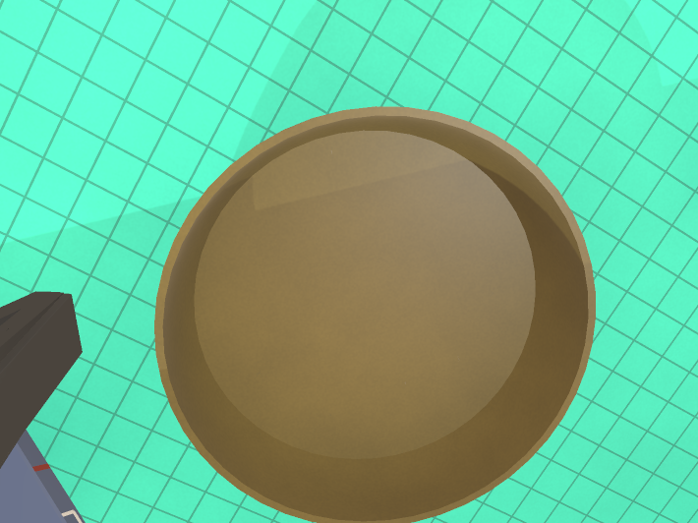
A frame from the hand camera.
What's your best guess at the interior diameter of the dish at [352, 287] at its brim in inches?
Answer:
4.0 inches
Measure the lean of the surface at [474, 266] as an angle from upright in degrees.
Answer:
90°
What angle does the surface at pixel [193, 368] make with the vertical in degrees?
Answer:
14°
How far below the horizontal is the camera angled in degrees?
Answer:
74°
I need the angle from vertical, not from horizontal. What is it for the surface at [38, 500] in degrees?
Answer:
57°
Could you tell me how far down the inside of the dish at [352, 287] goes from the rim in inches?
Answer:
0.9 inches
